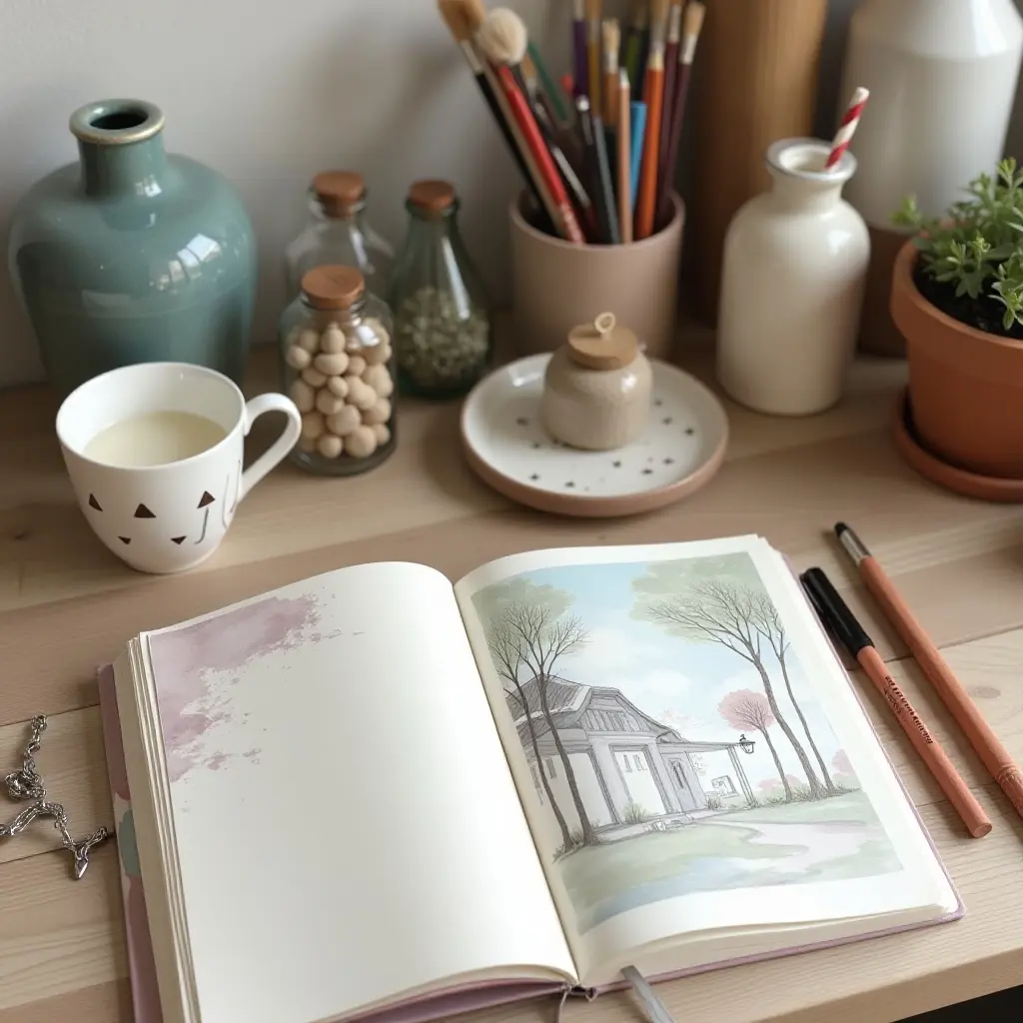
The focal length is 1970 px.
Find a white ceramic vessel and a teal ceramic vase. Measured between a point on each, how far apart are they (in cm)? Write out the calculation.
White ceramic vessel: at (793, 285), depth ~ 103.5 cm
Teal ceramic vase: at (133, 254), depth ~ 96.8 cm
Difference in the image plane ~ 33.4 cm
Depth difference = 103.5 - 96.8 = 6.7 cm
Distance = sqrt(difference in the image plane**2 + depth difference**2) = sqrt(33.4**2 + 6.7**2) = 34.1 cm
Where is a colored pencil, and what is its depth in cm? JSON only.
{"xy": [893, 698], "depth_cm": 89.8}
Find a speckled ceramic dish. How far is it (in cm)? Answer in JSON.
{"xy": [592, 473], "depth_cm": 103.0}
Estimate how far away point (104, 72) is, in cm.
101.5
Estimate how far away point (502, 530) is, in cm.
100.0
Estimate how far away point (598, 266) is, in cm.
105.4
